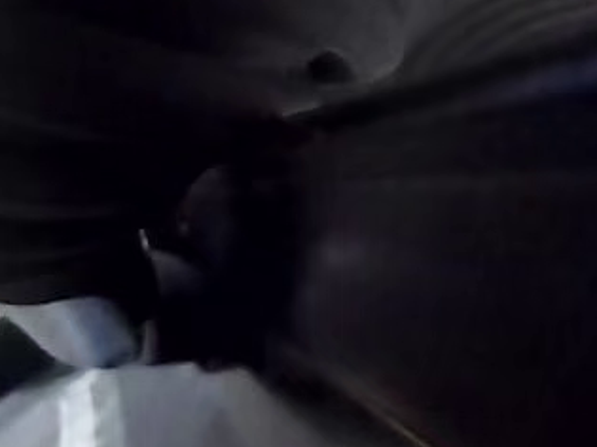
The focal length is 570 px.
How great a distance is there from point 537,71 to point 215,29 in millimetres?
27

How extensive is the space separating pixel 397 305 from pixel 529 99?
22mm

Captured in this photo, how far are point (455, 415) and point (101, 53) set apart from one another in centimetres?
4.1

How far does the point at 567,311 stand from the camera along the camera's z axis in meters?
0.043

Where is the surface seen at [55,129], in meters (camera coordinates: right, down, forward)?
(-0.019, -0.007, 0.051)

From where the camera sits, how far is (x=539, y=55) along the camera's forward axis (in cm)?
4.9

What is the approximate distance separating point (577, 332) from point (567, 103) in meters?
0.019

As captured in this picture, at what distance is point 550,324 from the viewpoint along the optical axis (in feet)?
0.143

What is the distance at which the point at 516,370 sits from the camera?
0.045 m

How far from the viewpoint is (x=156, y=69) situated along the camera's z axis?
50 millimetres

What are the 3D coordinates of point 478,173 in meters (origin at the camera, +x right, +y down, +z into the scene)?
(0.016, -0.005, 0.052)

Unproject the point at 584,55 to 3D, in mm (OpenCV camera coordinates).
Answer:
(23, -13, 46)

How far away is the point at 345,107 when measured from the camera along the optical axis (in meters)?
0.064

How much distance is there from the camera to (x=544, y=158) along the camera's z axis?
0.047 m

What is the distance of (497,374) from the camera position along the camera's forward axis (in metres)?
0.046

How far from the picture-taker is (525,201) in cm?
4.7
